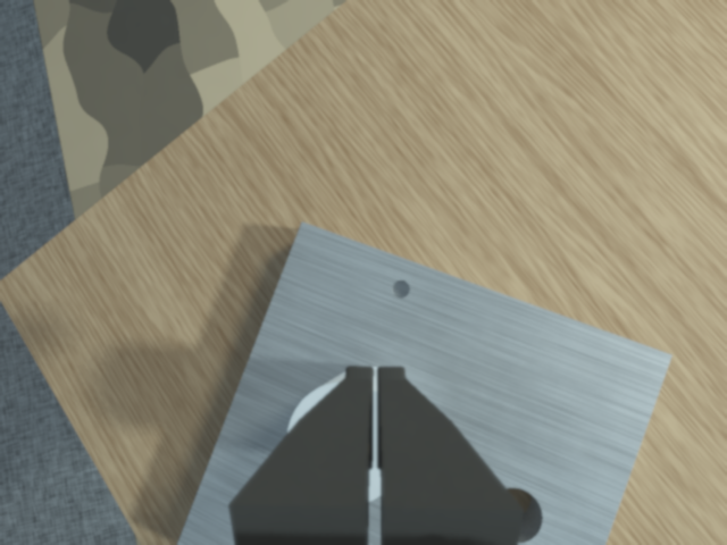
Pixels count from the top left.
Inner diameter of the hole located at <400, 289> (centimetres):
0.8 cm
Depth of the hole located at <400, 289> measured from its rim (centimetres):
0.5 cm
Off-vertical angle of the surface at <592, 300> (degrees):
90°
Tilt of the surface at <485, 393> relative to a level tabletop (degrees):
0°
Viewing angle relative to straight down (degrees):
10°
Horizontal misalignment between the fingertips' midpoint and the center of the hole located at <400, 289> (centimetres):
3.2 cm
